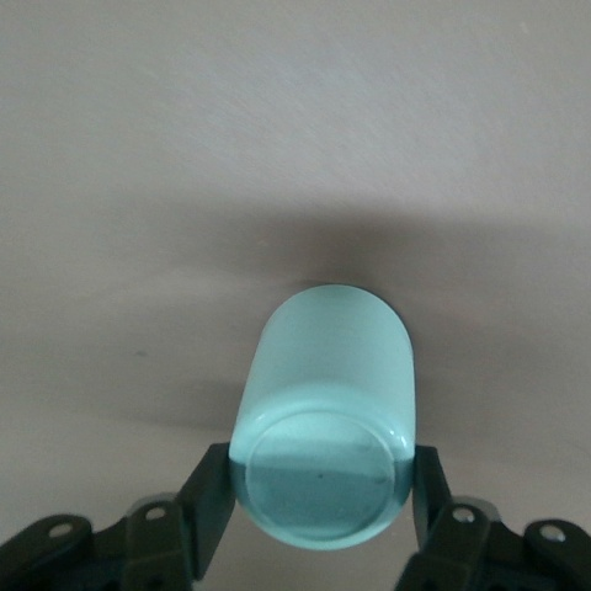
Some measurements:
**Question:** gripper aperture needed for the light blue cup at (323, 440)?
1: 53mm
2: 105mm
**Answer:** 1

